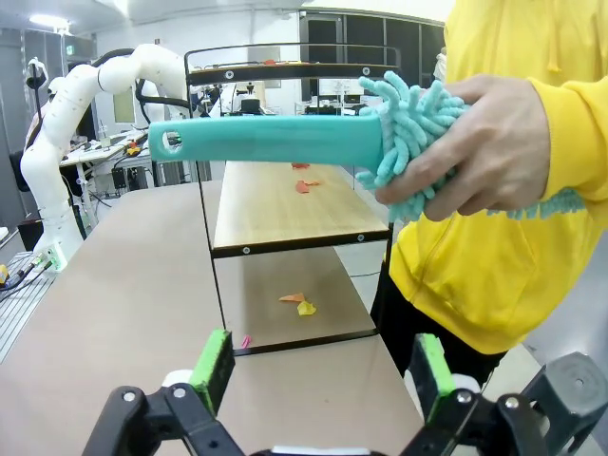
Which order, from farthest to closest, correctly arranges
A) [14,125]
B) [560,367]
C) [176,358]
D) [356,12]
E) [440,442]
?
[356,12]
[14,125]
[560,367]
[176,358]
[440,442]

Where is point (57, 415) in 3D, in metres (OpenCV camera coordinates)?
(-0.333, 0.246, 0.353)

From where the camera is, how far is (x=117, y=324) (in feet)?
1.770

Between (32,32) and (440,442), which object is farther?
(32,32)

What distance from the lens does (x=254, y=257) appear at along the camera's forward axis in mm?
674

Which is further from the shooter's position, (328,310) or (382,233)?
(328,310)

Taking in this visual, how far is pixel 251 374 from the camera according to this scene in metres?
0.401

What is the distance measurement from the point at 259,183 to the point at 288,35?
14.649 feet

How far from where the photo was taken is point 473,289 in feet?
1.382

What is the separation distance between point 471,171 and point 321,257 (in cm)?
45.0

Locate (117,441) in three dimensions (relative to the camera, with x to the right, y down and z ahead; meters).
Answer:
(-0.051, 0.057, 0.076)

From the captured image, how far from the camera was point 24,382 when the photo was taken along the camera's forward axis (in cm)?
41.1

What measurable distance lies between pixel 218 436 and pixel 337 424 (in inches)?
11.00

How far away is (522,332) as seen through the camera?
389 millimetres

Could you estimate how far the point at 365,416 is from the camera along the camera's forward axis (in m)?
0.320

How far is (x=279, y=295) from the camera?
54.5cm

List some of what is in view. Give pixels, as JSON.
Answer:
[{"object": "duster", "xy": [267, 142]}]

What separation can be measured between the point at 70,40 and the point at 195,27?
1830mm
